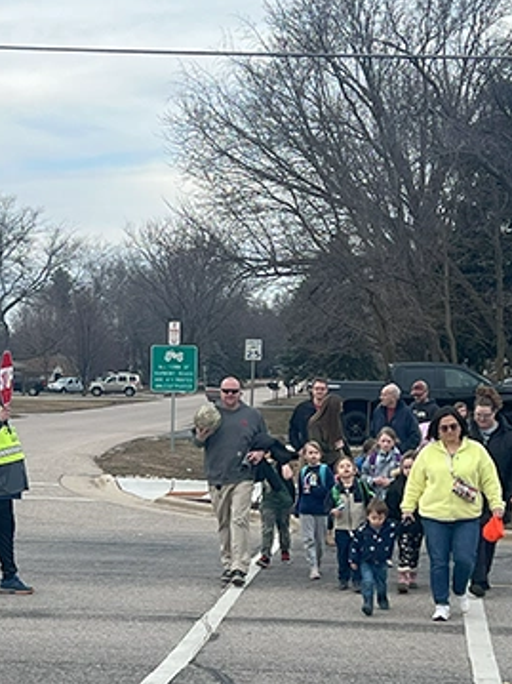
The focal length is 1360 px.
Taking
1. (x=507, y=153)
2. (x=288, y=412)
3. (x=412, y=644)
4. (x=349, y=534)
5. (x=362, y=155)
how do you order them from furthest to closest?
(x=288, y=412) > (x=362, y=155) > (x=507, y=153) > (x=349, y=534) > (x=412, y=644)

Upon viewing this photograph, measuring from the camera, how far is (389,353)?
36.9m

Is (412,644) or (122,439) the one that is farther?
(122,439)

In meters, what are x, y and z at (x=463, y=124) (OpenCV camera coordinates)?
(4.68, -4.89, 31.29)

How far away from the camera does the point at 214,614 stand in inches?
430

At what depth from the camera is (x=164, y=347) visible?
100ft

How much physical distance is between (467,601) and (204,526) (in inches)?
256

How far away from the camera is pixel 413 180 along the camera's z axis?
3583 cm

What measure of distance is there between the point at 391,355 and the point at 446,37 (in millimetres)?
8401

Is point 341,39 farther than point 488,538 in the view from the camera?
Yes

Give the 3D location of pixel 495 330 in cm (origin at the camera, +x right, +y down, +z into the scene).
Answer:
(634, -29, 3628)

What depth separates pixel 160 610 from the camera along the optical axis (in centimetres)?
1107

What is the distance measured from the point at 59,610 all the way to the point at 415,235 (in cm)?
2525

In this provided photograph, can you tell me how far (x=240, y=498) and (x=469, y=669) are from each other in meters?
3.90

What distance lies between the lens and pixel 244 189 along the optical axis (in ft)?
119

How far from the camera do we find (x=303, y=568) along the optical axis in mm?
13558

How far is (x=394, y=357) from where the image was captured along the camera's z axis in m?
38.1

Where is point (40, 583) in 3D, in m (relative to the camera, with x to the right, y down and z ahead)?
(-2.00, 2.24, 12.41)

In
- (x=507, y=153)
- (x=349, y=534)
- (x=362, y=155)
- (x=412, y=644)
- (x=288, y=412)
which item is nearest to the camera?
(x=412, y=644)

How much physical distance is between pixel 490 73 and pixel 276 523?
777 inches

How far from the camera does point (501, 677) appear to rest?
872 centimetres

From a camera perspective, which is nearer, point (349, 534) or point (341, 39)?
point (349, 534)

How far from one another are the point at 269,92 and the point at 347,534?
2505 cm
